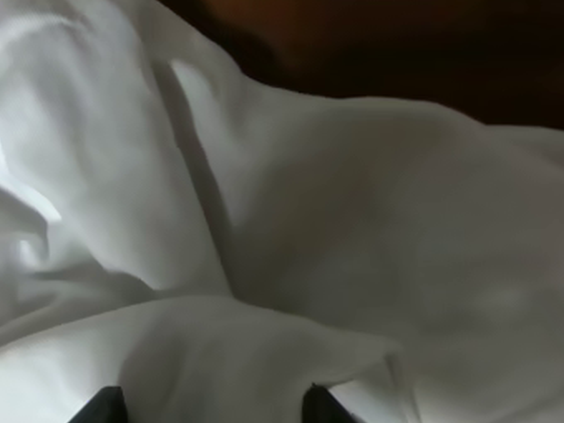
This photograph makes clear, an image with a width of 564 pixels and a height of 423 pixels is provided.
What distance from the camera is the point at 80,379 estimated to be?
0.103m

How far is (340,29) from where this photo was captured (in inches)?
5.37

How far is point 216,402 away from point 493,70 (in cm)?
9.9

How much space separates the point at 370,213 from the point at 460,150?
22 mm

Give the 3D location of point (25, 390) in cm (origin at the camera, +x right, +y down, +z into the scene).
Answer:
(-5.5, 3.9, 10.8)

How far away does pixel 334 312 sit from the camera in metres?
0.121

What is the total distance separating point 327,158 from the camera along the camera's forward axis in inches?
4.81

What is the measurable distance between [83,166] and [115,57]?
2.5 cm

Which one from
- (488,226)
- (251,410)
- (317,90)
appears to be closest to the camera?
(251,410)

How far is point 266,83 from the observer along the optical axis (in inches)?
5.47

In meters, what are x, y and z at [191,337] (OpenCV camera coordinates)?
(-0.017, 0.024, 0.100)

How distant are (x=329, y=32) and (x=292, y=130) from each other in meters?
0.030

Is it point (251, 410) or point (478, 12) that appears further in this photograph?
point (478, 12)

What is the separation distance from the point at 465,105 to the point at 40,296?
11.0 centimetres

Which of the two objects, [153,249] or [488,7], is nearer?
[153,249]

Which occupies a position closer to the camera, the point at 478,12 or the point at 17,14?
the point at 17,14

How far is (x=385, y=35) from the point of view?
136 mm

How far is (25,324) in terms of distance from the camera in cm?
11.6

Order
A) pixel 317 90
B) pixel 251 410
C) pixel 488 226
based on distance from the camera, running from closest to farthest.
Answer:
pixel 251 410 < pixel 488 226 < pixel 317 90

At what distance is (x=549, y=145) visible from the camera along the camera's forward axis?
0.118m

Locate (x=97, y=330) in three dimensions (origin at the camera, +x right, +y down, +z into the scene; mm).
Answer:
(-37, 24, 103)

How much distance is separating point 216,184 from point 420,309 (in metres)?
0.052

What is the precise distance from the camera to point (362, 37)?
5.36 inches
